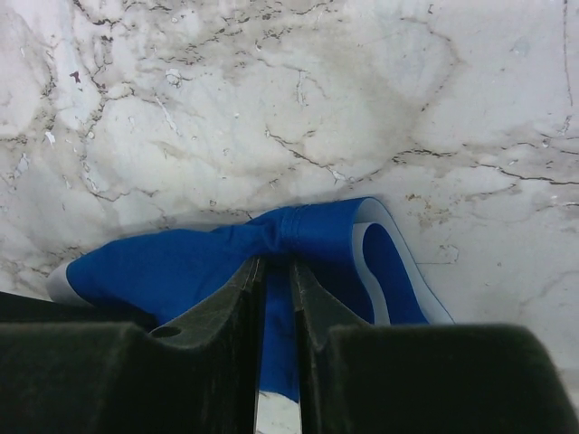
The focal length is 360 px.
Of the pair the surface at (477, 164) and the surface at (210, 213), the one farther out is the surface at (210, 213).
In the comparison between the surface at (264, 394) and the surface at (523, 324), the closer to the camera is the surface at (523, 324).
Relative to the surface at (496, 155), the surface at (280, 304) is further back by 4.3 cm.
Looking through the camera, the surface at (358, 104) is about 12.1 cm away.
